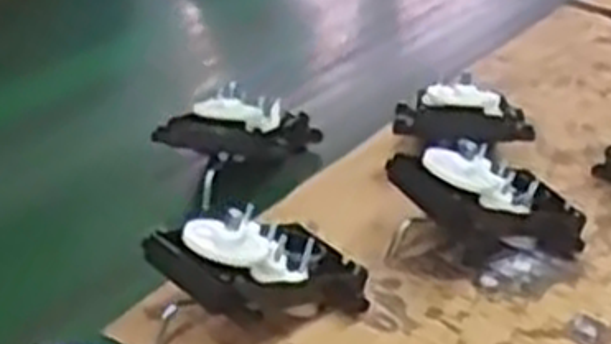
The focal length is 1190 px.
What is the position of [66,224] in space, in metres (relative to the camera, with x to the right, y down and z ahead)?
(-0.140, 0.031, 0.708)

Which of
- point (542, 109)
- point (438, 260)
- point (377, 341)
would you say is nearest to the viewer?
point (377, 341)

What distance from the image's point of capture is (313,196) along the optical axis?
704mm

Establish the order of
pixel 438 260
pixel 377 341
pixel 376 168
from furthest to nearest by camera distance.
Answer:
pixel 376 168 > pixel 438 260 > pixel 377 341

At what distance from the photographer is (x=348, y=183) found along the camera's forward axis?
0.71 m

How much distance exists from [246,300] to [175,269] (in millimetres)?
37

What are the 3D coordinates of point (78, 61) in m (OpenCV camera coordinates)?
(-0.171, -0.083, 0.905)

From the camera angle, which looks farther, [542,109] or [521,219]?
[542,109]

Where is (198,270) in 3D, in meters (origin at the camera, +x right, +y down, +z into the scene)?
(-0.051, 0.047, 0.568)

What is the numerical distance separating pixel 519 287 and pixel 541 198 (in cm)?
6.1

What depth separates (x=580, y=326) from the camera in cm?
60.7

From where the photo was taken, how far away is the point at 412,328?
606mm

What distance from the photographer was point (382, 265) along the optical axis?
2.139 feet

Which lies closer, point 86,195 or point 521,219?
point 521,219

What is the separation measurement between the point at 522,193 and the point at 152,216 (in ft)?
0.74

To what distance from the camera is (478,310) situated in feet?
2.03

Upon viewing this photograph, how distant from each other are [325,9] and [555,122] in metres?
0.72

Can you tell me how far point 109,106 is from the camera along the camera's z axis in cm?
82.6

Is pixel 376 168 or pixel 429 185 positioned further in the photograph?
pixel 376 168

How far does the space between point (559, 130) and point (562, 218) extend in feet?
0.43

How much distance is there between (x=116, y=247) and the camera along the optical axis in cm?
70.6

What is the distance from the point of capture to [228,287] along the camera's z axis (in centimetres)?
56.1

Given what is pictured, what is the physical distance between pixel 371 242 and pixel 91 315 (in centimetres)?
16.0
